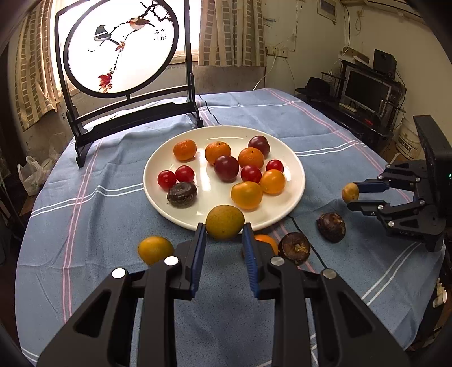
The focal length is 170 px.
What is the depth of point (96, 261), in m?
0.17
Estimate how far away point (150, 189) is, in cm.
23.5
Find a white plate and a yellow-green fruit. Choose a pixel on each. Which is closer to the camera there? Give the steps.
White plate: at (294, 169), depth ≈ 27.1 cm
Yellow-green fruit: at (225, 222), depth ≈ 11.1 cm
Depths: 11.1 < 27.1
Closer to the camera: yellow-green fruit
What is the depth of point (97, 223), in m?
0.21
